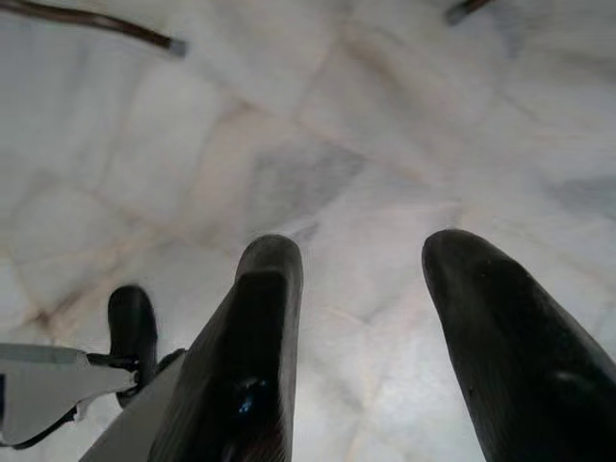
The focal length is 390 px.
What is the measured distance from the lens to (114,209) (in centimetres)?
64.8

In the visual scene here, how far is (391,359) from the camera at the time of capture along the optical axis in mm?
637

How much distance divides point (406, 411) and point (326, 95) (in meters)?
0.54

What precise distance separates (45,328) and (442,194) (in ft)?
2.28

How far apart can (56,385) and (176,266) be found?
0.900ft

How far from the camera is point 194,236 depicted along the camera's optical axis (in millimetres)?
651

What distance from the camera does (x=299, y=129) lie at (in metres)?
0.65

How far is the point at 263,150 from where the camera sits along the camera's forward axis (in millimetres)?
651

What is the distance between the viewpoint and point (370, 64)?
0.66 metres

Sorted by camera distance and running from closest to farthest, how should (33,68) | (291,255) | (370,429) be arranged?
(291,255) < (370,429) < (33,68)

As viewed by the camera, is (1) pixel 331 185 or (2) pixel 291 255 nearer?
(2) pixel 291 255

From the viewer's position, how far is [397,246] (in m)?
0.65

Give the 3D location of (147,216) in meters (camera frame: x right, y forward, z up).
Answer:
(-0.271, 0.650, 0.018)

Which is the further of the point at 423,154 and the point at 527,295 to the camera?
the point at 423,154

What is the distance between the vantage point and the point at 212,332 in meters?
0.06

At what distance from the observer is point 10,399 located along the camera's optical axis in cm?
35.6

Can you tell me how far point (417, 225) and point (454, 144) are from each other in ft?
0.49

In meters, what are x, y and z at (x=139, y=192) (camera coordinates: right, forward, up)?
(-0.284, 0.646, 0.057)

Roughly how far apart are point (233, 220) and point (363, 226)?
219mm

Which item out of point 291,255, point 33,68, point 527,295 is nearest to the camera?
point 527,295

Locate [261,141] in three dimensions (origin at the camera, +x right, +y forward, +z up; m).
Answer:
(-0.081, 0.651, 0.144)

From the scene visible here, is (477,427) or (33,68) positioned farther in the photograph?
(33,68)

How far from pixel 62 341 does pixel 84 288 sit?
9.2cm
